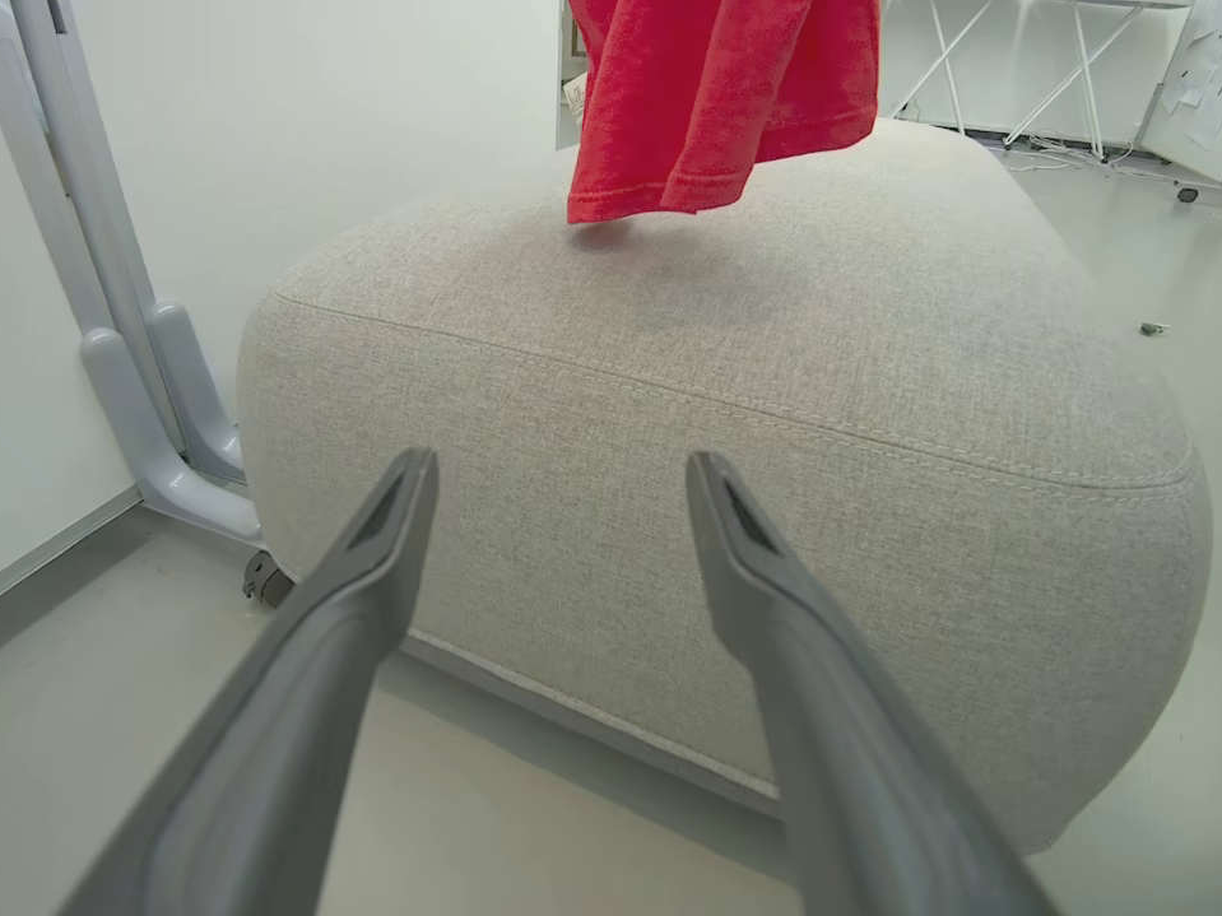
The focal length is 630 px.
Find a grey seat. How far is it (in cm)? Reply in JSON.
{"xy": [746, 380], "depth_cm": 28.2}
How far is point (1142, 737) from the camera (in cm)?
26.1
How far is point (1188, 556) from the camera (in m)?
0.236
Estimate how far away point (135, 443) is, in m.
0.577
